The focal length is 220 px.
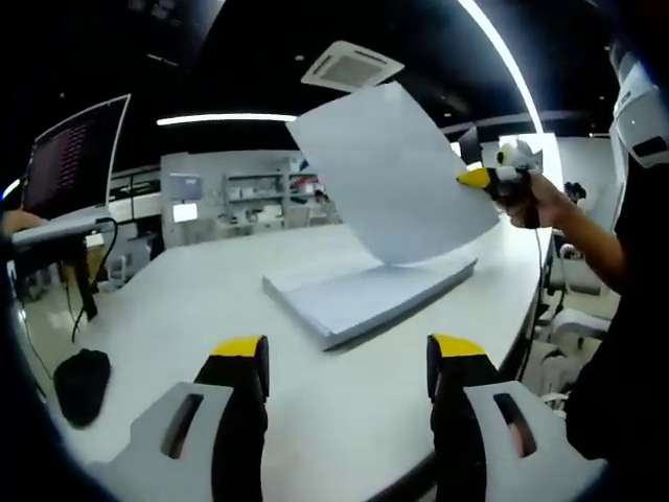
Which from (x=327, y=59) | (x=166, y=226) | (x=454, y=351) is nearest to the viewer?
(x=454, y=351)

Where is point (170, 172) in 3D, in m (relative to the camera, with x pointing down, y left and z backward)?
(-1.661, 3.958, -3.677)

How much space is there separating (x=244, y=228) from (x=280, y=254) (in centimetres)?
240.1

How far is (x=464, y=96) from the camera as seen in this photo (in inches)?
114.68

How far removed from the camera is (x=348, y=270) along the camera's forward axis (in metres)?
0.346

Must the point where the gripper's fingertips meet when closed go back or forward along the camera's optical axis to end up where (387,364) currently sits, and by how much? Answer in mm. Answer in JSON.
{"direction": "forward", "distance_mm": 27}

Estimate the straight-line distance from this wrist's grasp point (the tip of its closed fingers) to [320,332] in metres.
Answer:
0.063

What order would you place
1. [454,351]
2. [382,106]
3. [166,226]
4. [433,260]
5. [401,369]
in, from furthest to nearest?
[166,226] > [433,260] > [382,106] > [401,369] > [454,351]

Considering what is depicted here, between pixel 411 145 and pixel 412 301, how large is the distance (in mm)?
210

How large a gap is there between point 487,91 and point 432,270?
4.258 meters

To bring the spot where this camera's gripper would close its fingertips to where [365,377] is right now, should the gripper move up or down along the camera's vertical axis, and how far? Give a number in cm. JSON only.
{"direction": "down", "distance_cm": 4.5}

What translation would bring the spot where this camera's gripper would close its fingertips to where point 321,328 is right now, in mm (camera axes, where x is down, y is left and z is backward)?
(21, 17, -55)

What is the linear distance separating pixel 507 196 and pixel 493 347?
10.48 inches

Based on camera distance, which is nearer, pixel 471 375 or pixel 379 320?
pixel 471 375

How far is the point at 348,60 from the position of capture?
70.35 inches

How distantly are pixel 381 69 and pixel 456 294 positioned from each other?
2.769 meters

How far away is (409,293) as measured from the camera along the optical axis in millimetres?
239

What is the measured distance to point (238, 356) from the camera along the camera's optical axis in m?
0.084

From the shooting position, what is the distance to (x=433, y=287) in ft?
0.828

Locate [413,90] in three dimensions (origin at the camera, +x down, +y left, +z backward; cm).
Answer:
(-261.2, -116.7, -293.9)

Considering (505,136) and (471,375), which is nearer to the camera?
(471,375)

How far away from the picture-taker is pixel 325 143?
293 mm

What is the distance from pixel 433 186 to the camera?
28.7 centimetres

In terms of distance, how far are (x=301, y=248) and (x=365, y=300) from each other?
0.474 m

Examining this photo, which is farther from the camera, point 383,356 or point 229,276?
point 229,276

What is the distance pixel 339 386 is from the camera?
131mm

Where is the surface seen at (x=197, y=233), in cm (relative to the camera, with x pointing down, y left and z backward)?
(-14.3, 188.4, -236.9)
